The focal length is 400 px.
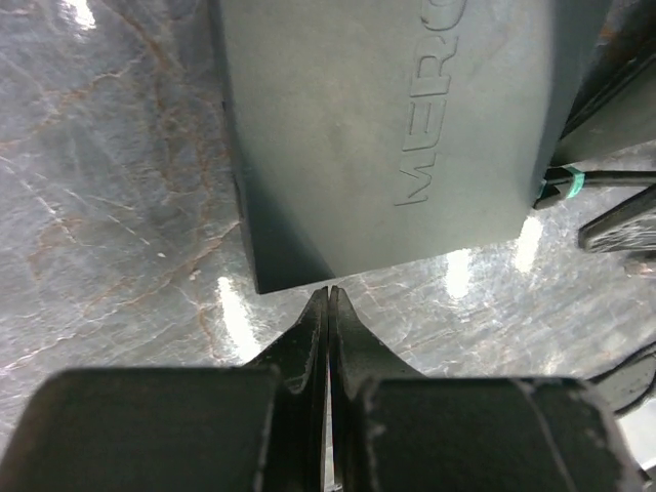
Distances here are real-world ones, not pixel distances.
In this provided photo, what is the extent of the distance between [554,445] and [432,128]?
0.09 m

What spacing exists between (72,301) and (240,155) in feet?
0.28

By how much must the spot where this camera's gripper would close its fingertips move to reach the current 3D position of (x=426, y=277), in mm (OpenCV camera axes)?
(45, -5, 39)

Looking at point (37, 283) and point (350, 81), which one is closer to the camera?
point (350, 81)

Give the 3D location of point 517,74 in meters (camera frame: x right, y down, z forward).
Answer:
(0.049, -0.046, 0.107)

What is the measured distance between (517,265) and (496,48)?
0.14 metres

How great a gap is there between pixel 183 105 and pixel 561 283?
0.735 ft

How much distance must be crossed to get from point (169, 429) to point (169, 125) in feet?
0.32

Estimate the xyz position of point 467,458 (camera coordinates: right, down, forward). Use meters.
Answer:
(0.010, 0.016, 0.030)

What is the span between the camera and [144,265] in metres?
0.13

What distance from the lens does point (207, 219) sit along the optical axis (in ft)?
0.43

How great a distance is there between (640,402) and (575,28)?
495 millimetres

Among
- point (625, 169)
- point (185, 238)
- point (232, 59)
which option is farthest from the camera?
point (625, 169)

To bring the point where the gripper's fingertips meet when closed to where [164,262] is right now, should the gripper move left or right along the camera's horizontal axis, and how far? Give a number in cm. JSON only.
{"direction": "left", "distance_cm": 5.6}

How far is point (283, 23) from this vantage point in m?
0.08

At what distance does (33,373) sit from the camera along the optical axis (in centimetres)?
14.7

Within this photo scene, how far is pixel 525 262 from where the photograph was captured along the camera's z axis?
8.22 inches

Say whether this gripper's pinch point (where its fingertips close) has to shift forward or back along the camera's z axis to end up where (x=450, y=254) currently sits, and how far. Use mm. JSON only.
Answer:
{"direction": "forward", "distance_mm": 35}

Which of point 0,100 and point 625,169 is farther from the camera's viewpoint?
point 625,169

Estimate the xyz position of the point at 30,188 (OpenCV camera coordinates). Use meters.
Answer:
(-0.082, -0.016, 0.108)

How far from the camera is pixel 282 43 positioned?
83 millimetres

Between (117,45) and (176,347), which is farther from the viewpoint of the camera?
(176,347)

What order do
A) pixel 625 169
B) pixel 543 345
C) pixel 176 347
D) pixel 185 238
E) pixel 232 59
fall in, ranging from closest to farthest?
pixel 232 59, pixel 185 238, pixel 176 347, pixel 625 169, pixel 543 345

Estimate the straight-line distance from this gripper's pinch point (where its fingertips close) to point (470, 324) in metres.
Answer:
0.12

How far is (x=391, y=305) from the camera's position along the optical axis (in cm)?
19.3

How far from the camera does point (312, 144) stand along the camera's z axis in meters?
0.10

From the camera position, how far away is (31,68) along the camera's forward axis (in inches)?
3.62
